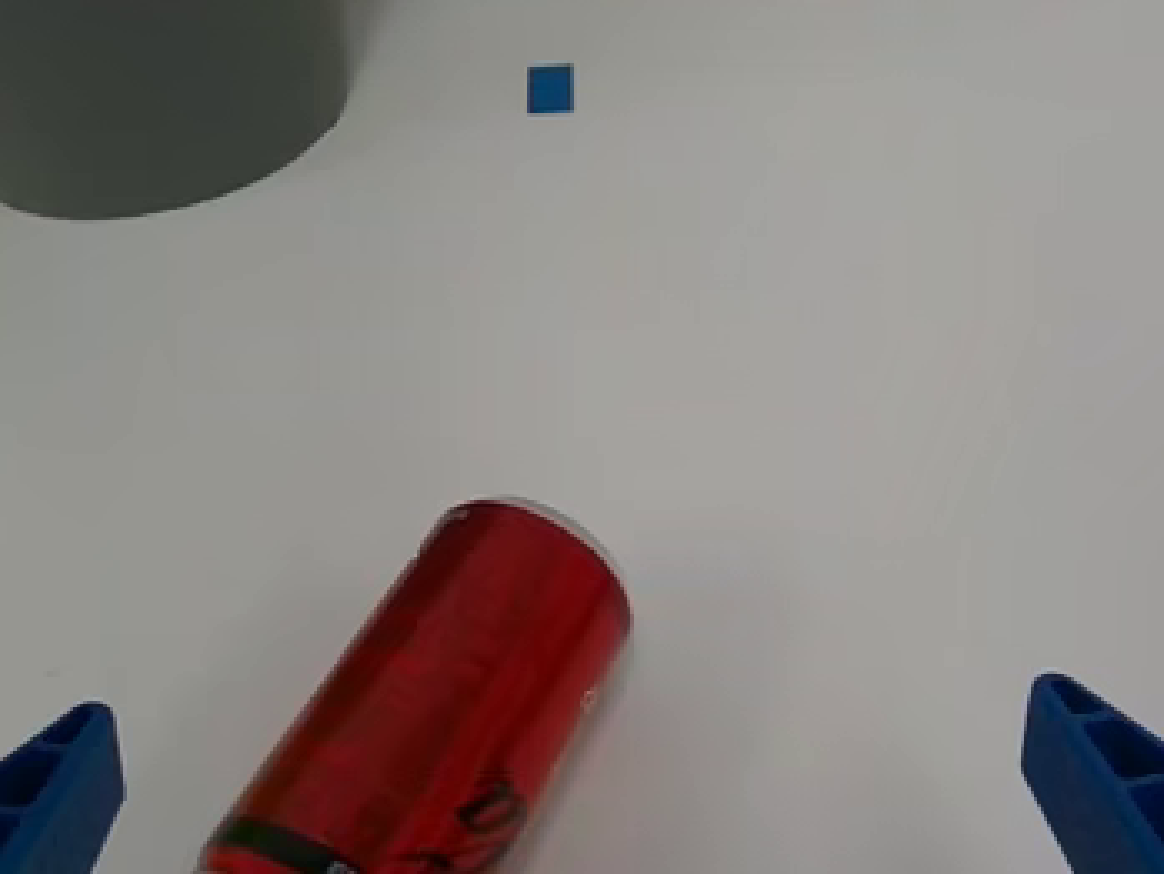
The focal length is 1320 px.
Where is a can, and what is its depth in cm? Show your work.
Position in the image: (418, 758)
Edges: (314, 696), (531, 827)
Span in pixels = sqrt((531 - 314)**2 + (827 - 696)**2) = 253 px
Actual span ~ 5.2 cm
Depth = focal length * actual span / span in pixels = 1320 * 5.2 / 253 = 27.1 cm
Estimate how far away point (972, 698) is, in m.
0.310
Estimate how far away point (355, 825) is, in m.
0.241
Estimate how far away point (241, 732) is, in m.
0.316
